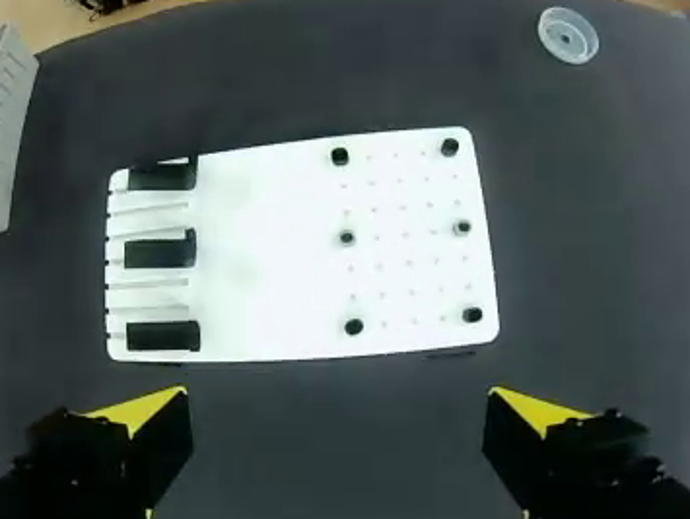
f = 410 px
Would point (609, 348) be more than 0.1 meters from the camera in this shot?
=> Yes
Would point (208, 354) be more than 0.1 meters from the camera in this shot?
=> Yes
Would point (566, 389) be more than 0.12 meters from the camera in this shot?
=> Yes
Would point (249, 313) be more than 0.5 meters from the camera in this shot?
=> No
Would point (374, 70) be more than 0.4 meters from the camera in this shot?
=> No
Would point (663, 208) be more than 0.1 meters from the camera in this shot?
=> Yes
